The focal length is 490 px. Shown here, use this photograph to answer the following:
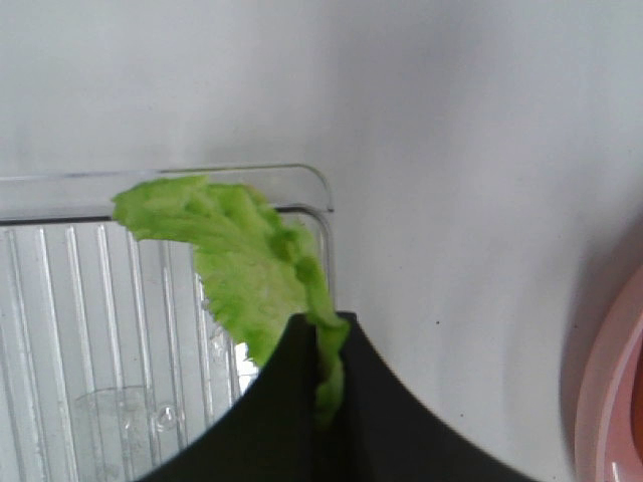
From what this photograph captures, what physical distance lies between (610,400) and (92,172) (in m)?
0.199

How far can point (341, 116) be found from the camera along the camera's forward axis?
181mm

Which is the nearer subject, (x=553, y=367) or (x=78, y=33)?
(x=78, y=33)

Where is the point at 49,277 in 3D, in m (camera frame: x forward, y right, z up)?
(0.185, -0.100, -0.022)

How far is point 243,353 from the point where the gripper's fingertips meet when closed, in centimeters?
7.9

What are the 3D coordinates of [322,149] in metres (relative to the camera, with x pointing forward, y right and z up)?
(0.182, 0.001, 0.026)

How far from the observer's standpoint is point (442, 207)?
0.612 feet

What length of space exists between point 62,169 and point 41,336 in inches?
2.52

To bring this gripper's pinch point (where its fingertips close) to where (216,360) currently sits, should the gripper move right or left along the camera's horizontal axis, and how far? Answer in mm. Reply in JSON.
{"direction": "left", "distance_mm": 40}

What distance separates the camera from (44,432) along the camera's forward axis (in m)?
0.194

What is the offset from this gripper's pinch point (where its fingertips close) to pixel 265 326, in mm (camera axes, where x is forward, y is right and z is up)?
(63, -20, -8)

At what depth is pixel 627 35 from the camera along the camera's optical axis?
18.0 centimetres

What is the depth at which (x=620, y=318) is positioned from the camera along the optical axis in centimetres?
17.1

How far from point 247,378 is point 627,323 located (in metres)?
0.136

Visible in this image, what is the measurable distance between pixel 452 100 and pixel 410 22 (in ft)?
0.103

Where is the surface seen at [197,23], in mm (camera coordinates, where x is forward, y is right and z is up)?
(174, -43, 68)

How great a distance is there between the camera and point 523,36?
0.178 meters

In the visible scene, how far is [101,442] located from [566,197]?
7.94 inches

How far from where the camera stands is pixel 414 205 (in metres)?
0.186

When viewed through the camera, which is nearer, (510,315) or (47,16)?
(47,16)

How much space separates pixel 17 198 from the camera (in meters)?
0.180

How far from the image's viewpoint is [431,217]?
0.187 metres

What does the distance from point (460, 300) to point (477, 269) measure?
0.045 ft

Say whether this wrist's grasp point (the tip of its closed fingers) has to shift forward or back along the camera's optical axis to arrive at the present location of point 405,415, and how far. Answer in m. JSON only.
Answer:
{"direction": "back", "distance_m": 0.045}

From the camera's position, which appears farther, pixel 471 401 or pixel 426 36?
pixel 471 401
